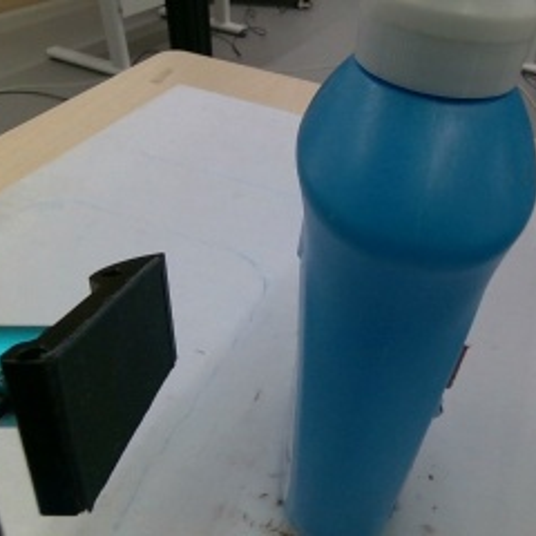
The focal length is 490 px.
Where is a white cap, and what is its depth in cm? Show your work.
Location: (445, 48)
Opposite edges: (356, 49), (528, 49)
Span in the image = 528 - 356 = 172 px
Real span: about 3.1 cm
Distance from the camera = focal length * real span / span in the image = 490 * 3.1 / 172 = 8.8 cm
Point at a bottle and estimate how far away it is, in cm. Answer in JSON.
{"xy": [416, 150], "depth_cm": 8.5}
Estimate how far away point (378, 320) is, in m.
0.100
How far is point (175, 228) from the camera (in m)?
0.319
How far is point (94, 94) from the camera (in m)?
0.486
